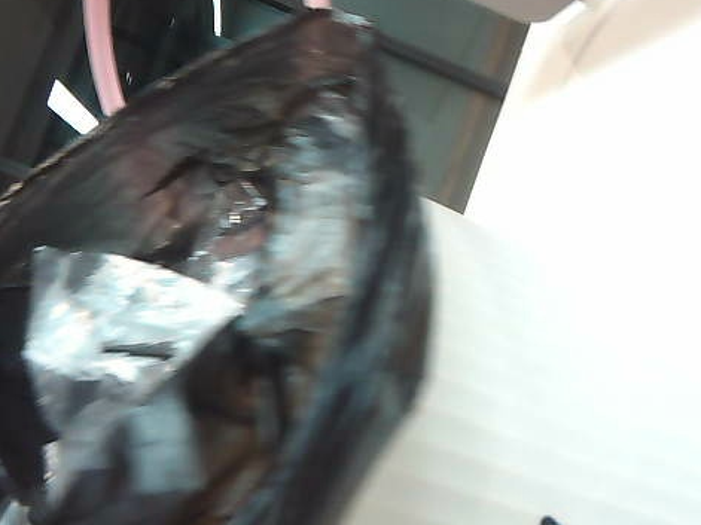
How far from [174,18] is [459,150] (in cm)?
142.6

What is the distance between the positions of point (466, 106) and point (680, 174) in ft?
9.091

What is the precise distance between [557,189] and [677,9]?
0.604ft

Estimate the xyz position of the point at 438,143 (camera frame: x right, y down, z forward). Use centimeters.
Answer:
(40.5, -54.9, 312.4)

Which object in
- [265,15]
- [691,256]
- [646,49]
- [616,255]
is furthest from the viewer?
[265,15]

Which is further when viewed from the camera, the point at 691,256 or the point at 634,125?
the point at 634,125

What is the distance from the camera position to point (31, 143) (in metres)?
2.981

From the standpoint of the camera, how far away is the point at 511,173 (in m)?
0.810

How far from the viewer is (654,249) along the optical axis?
1.572ft

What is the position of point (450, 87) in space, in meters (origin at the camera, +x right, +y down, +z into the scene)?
(0.460, -0.811, 3.132)

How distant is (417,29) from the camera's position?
3.089 m

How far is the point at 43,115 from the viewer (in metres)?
2.990

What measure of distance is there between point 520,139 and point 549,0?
0.514 feet

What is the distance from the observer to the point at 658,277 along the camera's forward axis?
464 mm

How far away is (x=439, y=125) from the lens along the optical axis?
3124 mm

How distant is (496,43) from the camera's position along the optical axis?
317.2 centimetres

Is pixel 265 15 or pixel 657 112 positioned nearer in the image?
pixel 657 112
